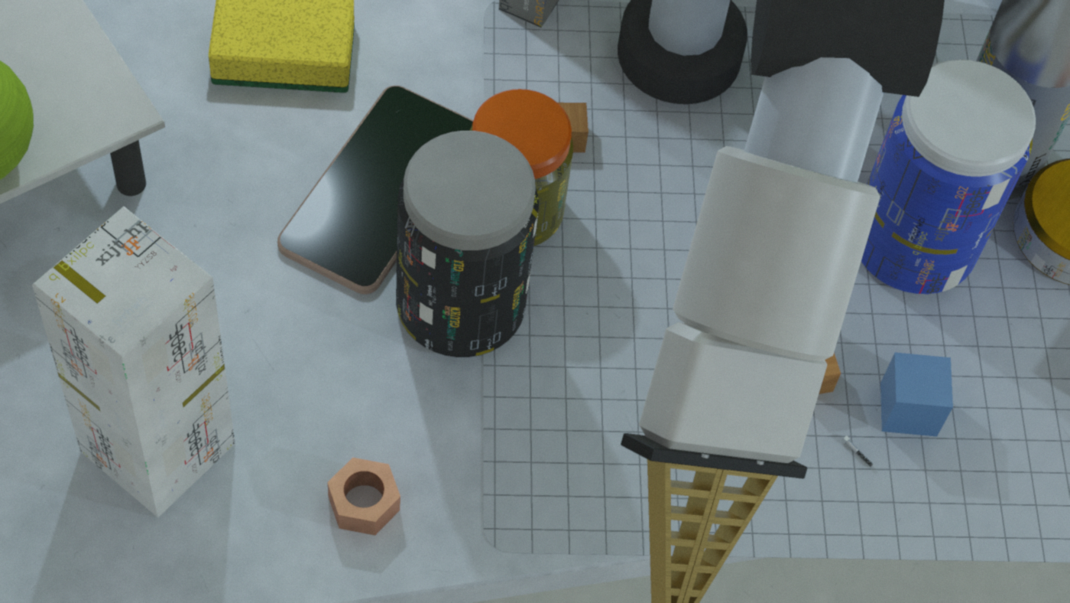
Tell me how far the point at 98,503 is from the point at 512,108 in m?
0.35

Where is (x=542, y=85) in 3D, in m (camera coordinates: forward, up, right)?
(1.364, 0.149, 0.005)

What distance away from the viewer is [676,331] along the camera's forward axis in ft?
2.81

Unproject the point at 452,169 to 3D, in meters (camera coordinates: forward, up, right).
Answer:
(1.153, 0.077, -0.048)

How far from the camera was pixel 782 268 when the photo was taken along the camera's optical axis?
837mm

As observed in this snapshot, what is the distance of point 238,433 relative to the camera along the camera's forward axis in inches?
47.80

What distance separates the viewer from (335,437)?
1217mm

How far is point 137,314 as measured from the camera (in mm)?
1025

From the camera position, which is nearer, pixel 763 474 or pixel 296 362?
pixel 763 474

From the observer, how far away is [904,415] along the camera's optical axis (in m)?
1.23

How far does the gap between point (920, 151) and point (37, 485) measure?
566mm

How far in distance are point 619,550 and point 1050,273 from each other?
0.35 meters

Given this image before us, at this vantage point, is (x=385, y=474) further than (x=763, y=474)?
Yes

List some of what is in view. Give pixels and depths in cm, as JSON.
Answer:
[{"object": "box", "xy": [139, 359], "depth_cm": 102.9}, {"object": "block", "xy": [916, 394], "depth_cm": 121.4}]

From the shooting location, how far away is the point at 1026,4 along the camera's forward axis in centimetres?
121.1

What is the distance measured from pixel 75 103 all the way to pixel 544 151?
0.956ft

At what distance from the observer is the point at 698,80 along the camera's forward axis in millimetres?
1337

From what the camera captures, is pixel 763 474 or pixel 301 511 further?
pixel 301 511
